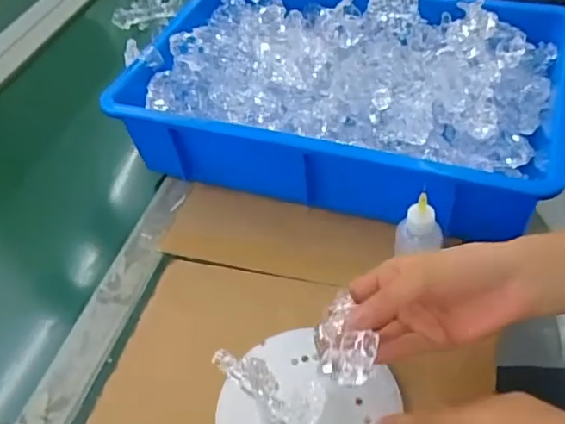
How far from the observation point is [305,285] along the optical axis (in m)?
0.471

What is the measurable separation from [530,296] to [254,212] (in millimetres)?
278

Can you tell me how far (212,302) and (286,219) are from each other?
105 mm

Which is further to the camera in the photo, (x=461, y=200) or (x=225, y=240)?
(x=225, y=240)

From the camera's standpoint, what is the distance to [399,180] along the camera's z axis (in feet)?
1.459

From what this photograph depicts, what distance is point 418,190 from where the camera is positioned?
44.4 centimetres

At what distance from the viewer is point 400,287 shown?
33.6cm

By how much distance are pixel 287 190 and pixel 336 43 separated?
17.0cm

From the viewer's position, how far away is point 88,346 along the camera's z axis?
466mm

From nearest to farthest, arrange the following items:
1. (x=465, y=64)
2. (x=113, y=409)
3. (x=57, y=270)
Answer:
(x=113, y=409)
(x=465, y=64)
(x=57, y=270)

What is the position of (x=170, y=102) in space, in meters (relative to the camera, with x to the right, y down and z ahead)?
(-0.111, -0.110, 0.565)

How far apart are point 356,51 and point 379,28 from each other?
1.43 inches

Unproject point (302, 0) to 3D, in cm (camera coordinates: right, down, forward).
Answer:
(2.4, -24.3, 64.0)

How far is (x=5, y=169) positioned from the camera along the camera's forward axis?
0.819 m

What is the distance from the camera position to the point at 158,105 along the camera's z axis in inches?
21.77

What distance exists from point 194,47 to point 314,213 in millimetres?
227

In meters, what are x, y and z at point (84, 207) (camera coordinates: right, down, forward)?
(-0.327, -0.008, 0.942)

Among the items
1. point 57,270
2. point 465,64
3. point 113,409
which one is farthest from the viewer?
point 57,270

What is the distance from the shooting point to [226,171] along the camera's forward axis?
1.756 ft

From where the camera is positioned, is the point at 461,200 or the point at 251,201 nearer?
the point at 461,200

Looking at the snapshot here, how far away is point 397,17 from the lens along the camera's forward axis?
575 millimetres

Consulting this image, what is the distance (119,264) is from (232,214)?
0.113 m

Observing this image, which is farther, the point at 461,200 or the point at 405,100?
the point at 405,100
